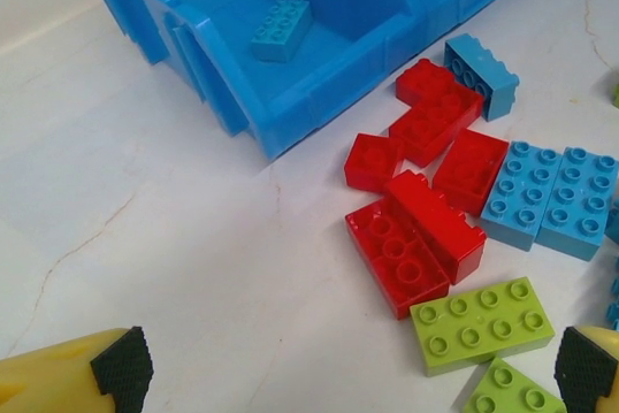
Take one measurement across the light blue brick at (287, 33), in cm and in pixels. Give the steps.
Actual size ≈ 3.7 cm
Endpoints: (264, 19), (300, 41)
Size in the image = √((300 - 264)² + (41 - 19)²) = 42 px
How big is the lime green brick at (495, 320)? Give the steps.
Actual size ≈ 6.4 cm
Endpoints: (418, 341), (543, 308)
Size in the image = √((543 - 418)² + (341 - 308)²) = 129 px
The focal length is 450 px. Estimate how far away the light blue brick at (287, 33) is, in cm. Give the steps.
Depth = focal length · actual size / size in the image = 450 · 3.7 / 42 = 39.6 cm
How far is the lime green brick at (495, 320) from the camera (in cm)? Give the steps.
Depth = focal length · actual size / size in the image = 450 · 6.4 / 129 = 22.3 cm
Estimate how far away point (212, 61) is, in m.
0.26
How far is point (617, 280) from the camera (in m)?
0.23
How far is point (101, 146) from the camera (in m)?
0.36
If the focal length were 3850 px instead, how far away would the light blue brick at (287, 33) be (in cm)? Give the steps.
Depth = focal length · actual size / size in the image = 3850 · 3.7 / 42 = 339.2 cm
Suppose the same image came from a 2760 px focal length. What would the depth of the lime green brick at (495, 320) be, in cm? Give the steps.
Depth = focal length · actual size / size in the image = 2760 · 6.4 / 129 = 136.9 cm
